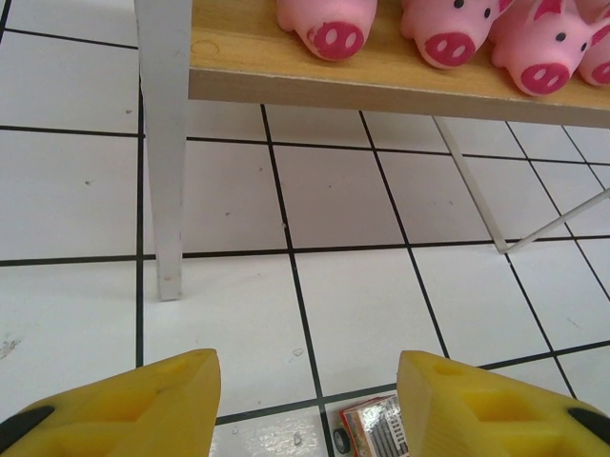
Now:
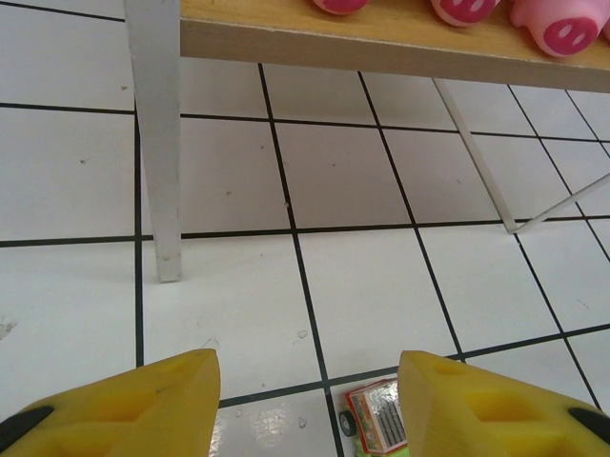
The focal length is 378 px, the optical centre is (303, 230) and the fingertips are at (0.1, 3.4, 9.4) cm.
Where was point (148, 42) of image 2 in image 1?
[159, 89]
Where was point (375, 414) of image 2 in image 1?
[367, 432]
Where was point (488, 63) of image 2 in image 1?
[470, 102]
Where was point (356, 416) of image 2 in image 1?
[350, 433]
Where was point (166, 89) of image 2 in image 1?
[174, 129]
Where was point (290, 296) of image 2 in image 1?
[286, 314]
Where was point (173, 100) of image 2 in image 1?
[181, 137]
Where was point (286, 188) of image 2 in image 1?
[283, 208]
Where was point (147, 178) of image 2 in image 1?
[151, 200]
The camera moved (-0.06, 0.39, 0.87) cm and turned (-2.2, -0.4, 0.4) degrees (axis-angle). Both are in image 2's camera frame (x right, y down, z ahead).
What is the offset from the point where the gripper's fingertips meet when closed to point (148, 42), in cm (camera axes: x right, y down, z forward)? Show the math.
Same point in image 1: (159, 89)
Lens distortion: small
Corrected for the turn = (159, 89) rotated by (2.2, 0.4, -0.4) degrees = (159, 74)
Parallax in y = 74 − 42 = 32 px
Pixels from centre = 74 − 230 = -156 px
Depth = (focal length × move down − pixels from centre × move ahead) / parallax = (378 × 0.39 − (-156) × 0.87) / 32 = (147.42 − (-135.72)) / 32 = 283.14 / 32 = 8.8 cm
Right of the camera = (x − centre x) × depth / focal length = (148 − 303) × 8.8 / 378 = -3.6 cm
Down from the camera = (y − centre y) × depth / focal length = (42 − 230) × 8.8 / 378 = -4.4 cm
Offset = (right, down, depth) − fingertips = (-3.6, -4.4, 8.8) − (0.1, 3.4, 9.4) = (-3.7, -7.8, -0.6) cm
Between the fingers? no
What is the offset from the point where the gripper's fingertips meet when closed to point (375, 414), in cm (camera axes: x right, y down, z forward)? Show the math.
Same point in image 1: (367, 432)
Lens distortion: small
Corrected for the turn = (367, 432) rotated by (2.2, 0.4, -0.4) degrees = (370, 413)
Parallax in x = 370 − 375 = -5 px, too small to triangulate
Estimated depth ≈ 18.4 cm
Right of the camera = (x − centre x) × depth / focal length = (375 − 303) × 18.4 / 378 = 3.5 cm
Down from the camera = (y − centre y) × depth / focal length = (414 − 230) × 18.4 / 378 = 9.0 cm
Offset = (right, down, depth) − fingertips = (3.5, 9.0, 18.4) − (0.1, 3.4, 9.4) = (3.4, 5.6, 9.0) cm
Between the fingers? no
